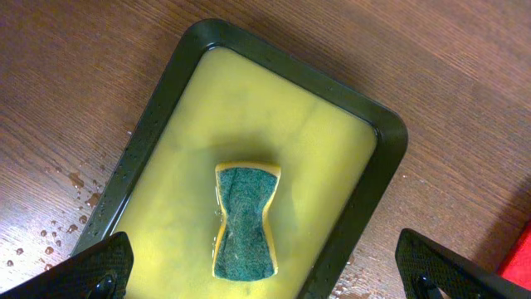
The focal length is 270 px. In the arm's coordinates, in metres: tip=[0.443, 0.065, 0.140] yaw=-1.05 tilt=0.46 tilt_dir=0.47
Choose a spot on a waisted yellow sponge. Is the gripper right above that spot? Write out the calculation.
Waisted yellow sponge: pixel (246, 220)
Spot straight below the gripper: (261, 193)
Error right in the image ≈ -0.012 m
Error up in the image ≈ -0.021 m
Image right, in the arm's axes = (cos(yaw), sin(yaw)) = (cos(-1.05), sin(-1.05)) = (0.498, -0.867)
Image up, in the arm's axes = (-sin(yaw), cos(yaw)) = (0.867, 0.498)
Move = error right * image right + error up * image up = -0.012 * (0.498, -0.867) + (-0.021) * (0.867, 0.498) = (-0.024, 0.000) m
Goal = tip + move = (0.443, 0.065) + (-0.024, 0.000) = (0.419, 0.065) m
Distance to move = sqrt((-0.024)^2 + 0.000^2) = 0.024 m
Lined up (within 0.02 m)? 0.024 >= 0.02, so no
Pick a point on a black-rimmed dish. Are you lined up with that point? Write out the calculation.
Black-rimmed dish: pixel (158, 124)
Spot straight below the gripper: (261, 193)
Error right in the image ≈ -0.085 m
Error up in the image ≈ 0.055 m
Image right, in the arm's axes = (cos(yaw), sin(yaw)) = (cos(-1.05), sin(-1.05)) = (0.498, -0.867)
Image up, in the arm's axes = (-sin(yaw), cos(yaw)) = (0.867, 0.498)
Move = error right * image right + error up * image up = -0.085 * (0.498, -0.867) + 0.055 * (0.867, 0.498) = (0.005, 0.101) m
Goal = tip + move = (0.443, 0.065) + (0.005, 0.101) = (0.448, 0.166) m
Distance to move = sqrt(0.005^2 + 0.101^2) = 0.101 m
Lined up (within 0.02 m)? 0.101 >= 0.02, so no
